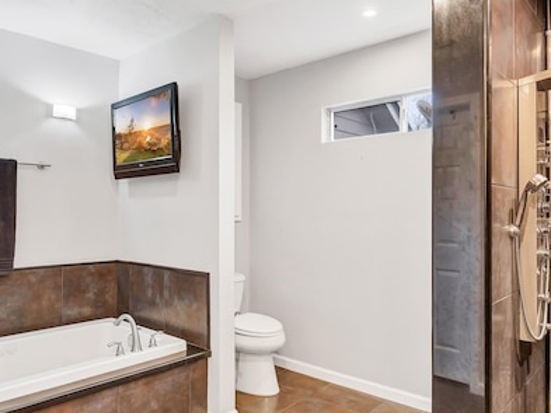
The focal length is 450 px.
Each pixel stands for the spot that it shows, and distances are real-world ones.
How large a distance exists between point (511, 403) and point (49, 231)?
2998 millimetres

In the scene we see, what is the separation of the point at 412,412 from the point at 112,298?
2355mm

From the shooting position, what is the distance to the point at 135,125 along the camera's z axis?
328 centimetres

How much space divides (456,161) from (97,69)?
3.07 meters

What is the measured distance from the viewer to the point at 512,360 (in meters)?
1.61

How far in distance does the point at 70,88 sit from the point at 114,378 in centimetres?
216

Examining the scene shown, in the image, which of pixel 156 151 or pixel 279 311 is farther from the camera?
pixel 279 311

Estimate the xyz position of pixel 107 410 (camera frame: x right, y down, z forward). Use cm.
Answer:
(-88, 107, 239)

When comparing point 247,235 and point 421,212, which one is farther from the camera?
point 247,235

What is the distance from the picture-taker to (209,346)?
113 inches

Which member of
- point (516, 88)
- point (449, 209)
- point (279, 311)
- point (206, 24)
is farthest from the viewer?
point (279, 311)

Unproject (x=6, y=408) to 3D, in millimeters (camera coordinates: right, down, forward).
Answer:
(-1220, 913, 2051)

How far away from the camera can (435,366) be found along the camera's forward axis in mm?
1426

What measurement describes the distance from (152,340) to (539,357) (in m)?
2.18

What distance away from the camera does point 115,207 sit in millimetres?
3652

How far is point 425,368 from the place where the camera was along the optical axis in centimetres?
301

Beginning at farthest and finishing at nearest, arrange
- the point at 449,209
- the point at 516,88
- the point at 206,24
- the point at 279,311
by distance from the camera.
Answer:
1. the point at 279,311
2. the point at 206,24
3. the point at 516,88
4. the point at 449,209

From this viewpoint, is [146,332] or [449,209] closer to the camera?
[449,209]

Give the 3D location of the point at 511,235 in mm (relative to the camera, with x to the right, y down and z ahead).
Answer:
(809, 100, 1575)

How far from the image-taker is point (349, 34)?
10.1 ft

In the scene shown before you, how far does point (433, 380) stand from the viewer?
4.69ft

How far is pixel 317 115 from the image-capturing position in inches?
144

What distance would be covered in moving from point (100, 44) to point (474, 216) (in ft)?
9.80
